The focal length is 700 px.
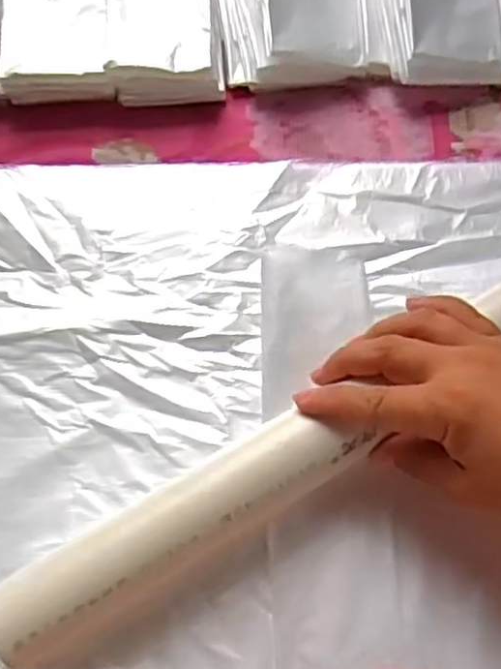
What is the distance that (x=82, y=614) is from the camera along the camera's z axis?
298mm

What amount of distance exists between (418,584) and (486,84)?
11.85 inches

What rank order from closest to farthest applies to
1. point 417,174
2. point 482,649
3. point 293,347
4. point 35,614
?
point 35,614 < point 482,649 < point 293,347 < point 417,174

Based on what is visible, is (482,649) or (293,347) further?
(293,347)

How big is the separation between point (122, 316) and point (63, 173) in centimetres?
10.1

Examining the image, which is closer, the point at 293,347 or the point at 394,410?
the point at 394,410

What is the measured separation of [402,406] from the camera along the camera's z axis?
292 millimetres

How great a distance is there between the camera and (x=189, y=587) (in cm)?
31.8

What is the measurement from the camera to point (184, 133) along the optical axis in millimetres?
434

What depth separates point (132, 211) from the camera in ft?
1.34

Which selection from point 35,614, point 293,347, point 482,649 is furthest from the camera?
point 293,347

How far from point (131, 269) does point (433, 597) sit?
0.23 meters

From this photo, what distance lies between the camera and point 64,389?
1.204ft

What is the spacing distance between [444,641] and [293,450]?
11.9 cm

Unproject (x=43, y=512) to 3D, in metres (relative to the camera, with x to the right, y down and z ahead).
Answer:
(-0.104, 0.089, 0.343)

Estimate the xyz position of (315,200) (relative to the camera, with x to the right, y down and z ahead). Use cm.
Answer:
(3.7, -7.6, 40.7)

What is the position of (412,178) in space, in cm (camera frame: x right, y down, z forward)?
(9.4, -8.9, 41.2)

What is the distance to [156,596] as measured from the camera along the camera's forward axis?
1.016 feet

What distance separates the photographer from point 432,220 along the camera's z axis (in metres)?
0.40

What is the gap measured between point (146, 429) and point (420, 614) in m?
0.17

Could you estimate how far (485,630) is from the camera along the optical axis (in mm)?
322

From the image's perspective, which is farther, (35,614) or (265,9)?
(265,9)

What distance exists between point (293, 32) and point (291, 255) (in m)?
0.14
